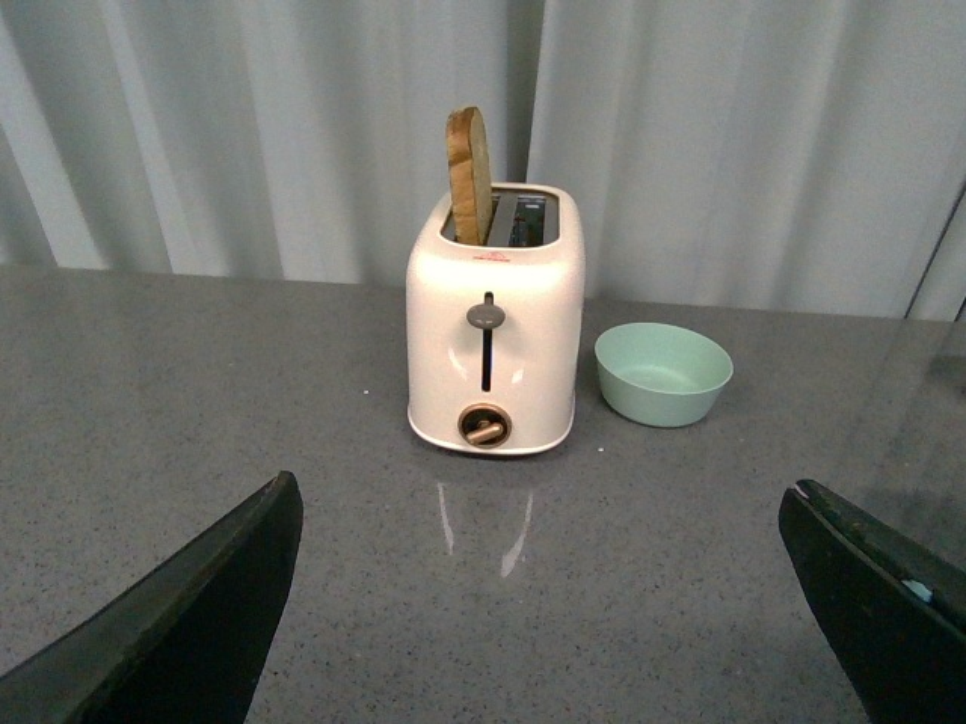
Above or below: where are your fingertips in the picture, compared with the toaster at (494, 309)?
Below
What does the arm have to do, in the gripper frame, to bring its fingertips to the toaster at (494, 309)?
Left by 0.1 centimetres, then down by 8.8 centimetres, then forward by 27.2 centimetres
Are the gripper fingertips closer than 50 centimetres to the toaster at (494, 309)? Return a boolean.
True
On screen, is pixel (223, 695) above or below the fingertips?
Below
